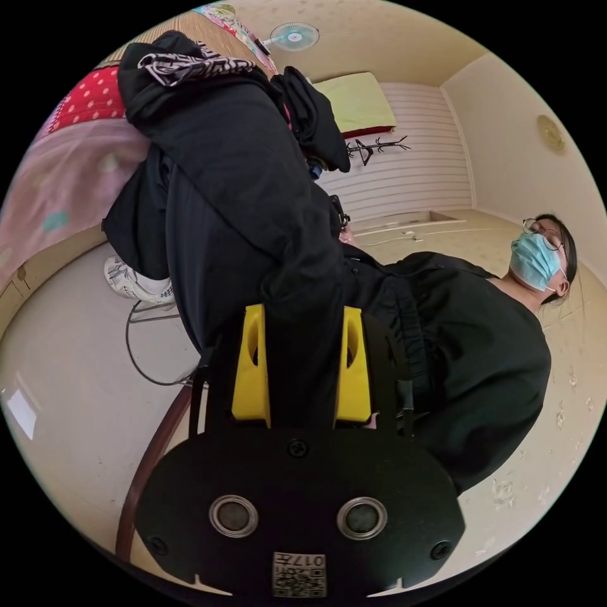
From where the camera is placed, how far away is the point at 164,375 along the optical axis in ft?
2.07

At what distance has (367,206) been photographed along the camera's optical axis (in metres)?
2.31

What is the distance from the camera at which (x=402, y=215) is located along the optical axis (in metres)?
2.25

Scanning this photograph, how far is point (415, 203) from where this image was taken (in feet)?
6.93

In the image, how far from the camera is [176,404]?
64.3cm

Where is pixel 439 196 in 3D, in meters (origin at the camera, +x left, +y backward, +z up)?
(-2.060, -1.947, 1.765)

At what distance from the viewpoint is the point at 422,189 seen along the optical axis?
6.426ft

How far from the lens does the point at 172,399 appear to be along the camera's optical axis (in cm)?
65.0

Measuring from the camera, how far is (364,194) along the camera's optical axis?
7.213ft

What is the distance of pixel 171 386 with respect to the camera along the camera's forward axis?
0.66 metres

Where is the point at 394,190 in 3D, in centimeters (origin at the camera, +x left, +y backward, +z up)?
(-129.1, -207.2, 175.4)

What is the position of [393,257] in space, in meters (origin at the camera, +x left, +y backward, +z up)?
(-0.577, -1.070, 0.354)
